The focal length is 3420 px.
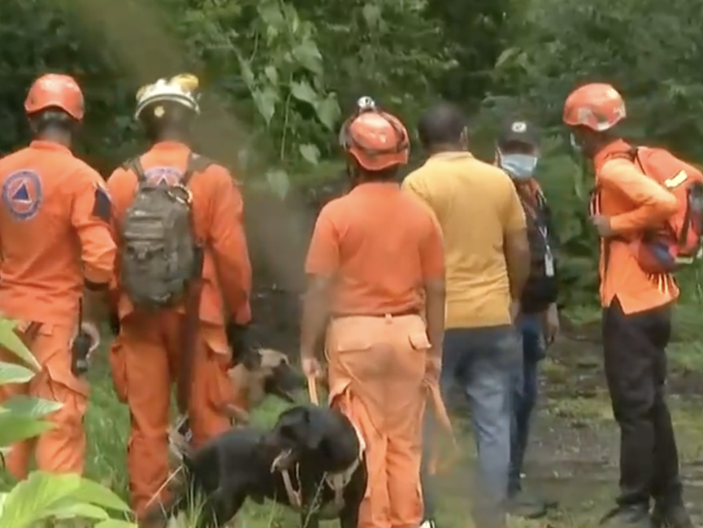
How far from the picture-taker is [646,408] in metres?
15.6

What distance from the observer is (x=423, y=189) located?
15071mm

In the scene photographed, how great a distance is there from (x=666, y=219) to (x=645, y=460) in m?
1.27

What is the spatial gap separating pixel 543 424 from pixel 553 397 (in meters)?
1.98

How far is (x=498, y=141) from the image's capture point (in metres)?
17.5

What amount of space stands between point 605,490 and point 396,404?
5.13 metres

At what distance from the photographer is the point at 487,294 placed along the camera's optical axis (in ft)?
49.8

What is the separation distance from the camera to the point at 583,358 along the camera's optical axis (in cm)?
2755

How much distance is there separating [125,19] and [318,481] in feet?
39.6

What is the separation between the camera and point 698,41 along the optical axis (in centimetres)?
2926

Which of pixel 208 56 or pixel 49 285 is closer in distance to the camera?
pixel 49 285

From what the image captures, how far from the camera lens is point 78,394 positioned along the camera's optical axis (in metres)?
13.9

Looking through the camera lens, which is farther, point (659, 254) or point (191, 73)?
point (191, 73)

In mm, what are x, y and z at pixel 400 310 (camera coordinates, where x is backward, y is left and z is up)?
(-13485, -192, -183)

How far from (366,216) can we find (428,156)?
2468 mm

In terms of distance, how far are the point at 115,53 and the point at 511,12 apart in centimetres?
1599

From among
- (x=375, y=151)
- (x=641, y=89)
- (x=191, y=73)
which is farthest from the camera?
(x=641, y=89)

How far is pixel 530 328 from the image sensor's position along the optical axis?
1724 cm

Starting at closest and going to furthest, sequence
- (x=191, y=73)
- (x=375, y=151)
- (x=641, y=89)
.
(x=375, y=151), (x=191, y=73), (x=641, y=89)

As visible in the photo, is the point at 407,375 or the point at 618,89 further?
the point at 618,89

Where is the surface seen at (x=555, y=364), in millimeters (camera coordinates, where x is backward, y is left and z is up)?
(-27144, -1619, -793)

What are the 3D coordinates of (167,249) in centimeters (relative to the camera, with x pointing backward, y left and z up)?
(-1364, 73, 6)

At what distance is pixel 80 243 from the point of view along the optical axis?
1374 centimetres
